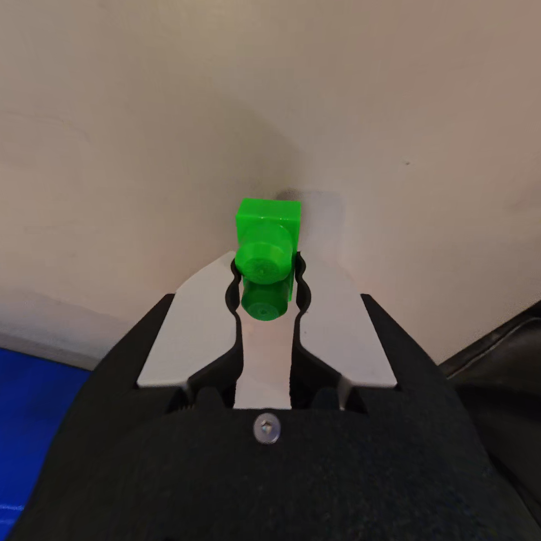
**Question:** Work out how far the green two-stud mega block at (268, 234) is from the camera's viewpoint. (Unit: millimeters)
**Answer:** about 102 millimeters

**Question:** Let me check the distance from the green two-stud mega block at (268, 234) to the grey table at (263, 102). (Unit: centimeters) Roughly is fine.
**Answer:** about 8 centimeters

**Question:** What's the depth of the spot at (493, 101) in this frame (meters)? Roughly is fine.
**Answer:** about 0.12 meters

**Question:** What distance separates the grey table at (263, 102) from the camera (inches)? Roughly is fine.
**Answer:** about 5 inches

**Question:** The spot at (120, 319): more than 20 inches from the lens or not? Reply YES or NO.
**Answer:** NO

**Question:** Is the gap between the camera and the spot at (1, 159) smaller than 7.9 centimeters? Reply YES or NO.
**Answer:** NO

